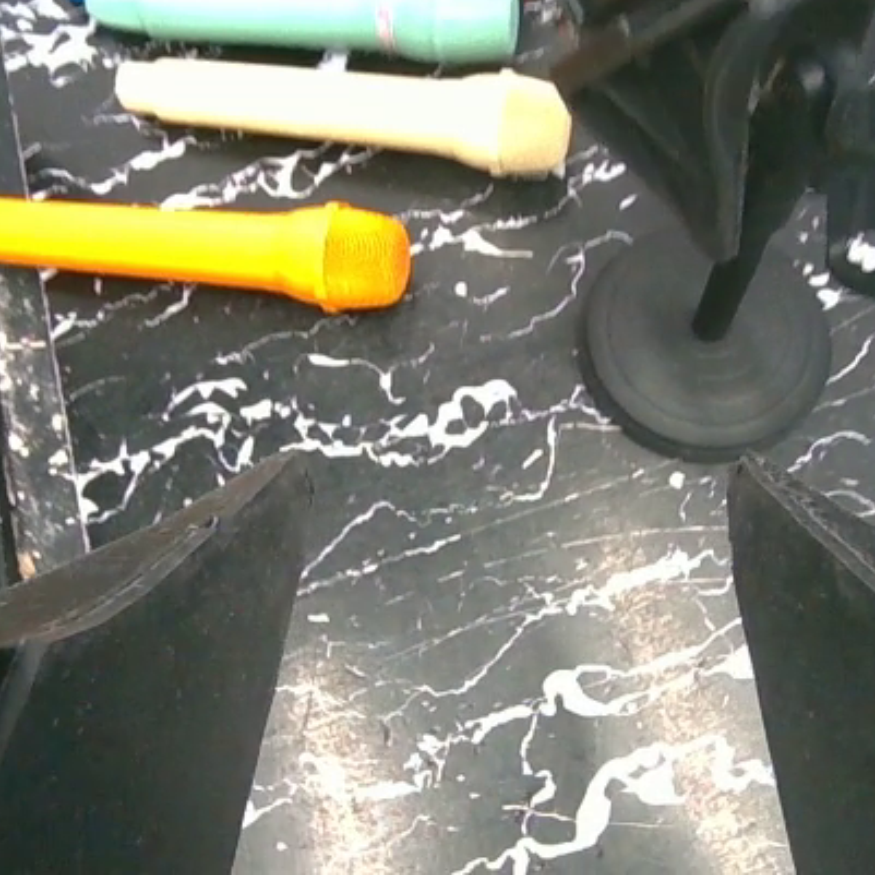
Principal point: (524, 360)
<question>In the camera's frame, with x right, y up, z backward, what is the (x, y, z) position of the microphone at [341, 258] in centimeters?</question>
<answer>-8.0, 4.4, -37.6</answer>
